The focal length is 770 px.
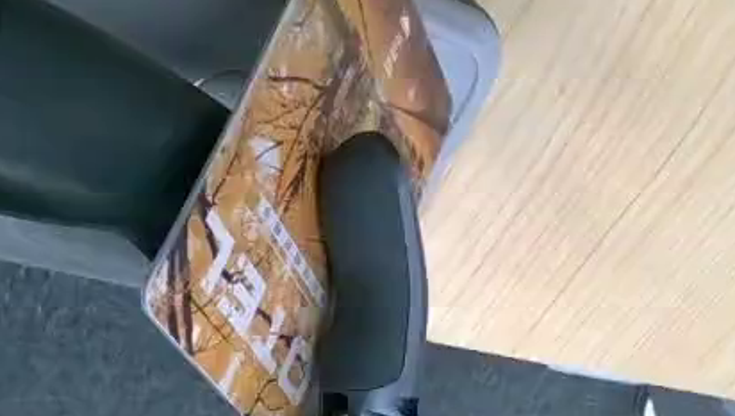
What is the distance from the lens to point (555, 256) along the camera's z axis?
239 mm

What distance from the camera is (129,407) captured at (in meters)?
1.28

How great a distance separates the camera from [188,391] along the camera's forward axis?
51.47 inches

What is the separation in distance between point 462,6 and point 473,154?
0.166ft

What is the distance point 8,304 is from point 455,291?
1.00m

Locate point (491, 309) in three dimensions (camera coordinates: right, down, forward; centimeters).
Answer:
(3.9, 3.3, 24.5)

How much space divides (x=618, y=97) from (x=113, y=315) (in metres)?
1.06

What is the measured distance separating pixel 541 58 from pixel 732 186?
88 millimetres

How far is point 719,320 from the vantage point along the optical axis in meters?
0.28

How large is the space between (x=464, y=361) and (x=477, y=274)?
1.17 m

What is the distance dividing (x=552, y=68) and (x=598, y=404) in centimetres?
148.5

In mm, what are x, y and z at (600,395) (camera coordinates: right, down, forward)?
(464, 376, 1536)

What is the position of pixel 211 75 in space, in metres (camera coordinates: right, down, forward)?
(-0.031, -0.026, 0.156)

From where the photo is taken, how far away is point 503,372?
4.638 ft

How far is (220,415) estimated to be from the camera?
137.5 cm

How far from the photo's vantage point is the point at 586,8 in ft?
0.62

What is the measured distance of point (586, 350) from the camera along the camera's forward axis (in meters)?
0.27

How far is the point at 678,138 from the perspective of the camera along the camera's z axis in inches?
8.76
